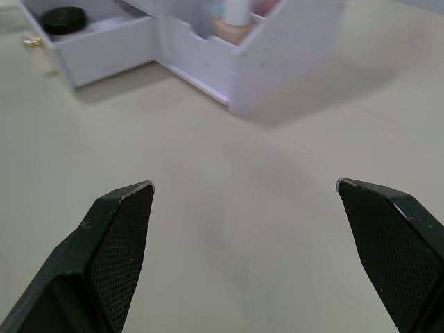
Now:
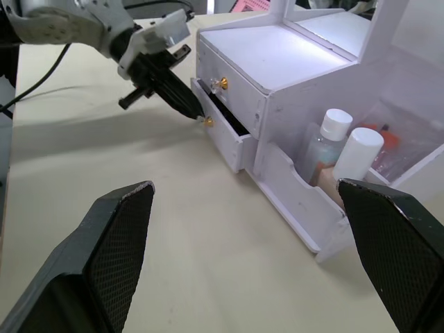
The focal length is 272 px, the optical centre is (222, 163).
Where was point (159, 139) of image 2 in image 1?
hidden
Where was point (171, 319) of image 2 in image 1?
[95, 171]
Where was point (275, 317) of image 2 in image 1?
[196, 152]
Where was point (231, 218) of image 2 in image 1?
[147, 97]
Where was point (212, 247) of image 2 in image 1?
[131, 119]
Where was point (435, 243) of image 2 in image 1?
on the gripper
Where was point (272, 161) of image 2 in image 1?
[174, 35]
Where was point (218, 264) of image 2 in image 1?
[138, 129]
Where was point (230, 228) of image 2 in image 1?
[147, 104]
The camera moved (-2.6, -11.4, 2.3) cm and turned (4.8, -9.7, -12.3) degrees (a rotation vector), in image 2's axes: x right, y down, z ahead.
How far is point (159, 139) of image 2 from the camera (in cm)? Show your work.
In image 1: hidden, so can't triangulate
Estimated depth ≈ 36.2 cm
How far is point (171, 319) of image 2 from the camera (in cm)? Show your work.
In image 1: (95, 171)
Lens distortion: small
Corrected for the turn = (95, 171) rotated by (-4.8, 9.7, 12.3) degrees = (146, 172)
Shift in y = 172 - 319 = -147 px
Pixels from centre = 172 - 163 = 9 px
Depth = (focal length × move down - pixels from centre × move ahead) / shift = (272 × (-11.4) - 9 × 2.3) / (-147) = (-3100.8 - 20.7) / (-147) = -3121.5 / (-147) = 21.2 cm
